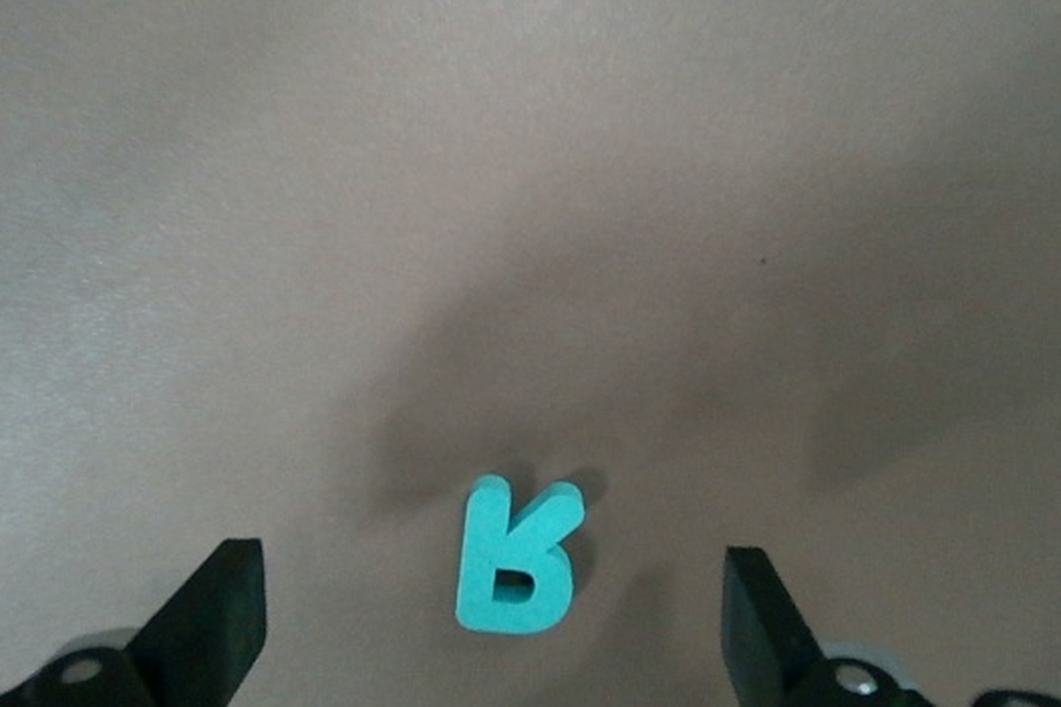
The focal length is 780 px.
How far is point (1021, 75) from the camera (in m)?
0.17
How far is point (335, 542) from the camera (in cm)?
17.5
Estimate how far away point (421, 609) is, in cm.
17.9
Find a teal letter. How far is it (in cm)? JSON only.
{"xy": [516, 558], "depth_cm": 17.0}
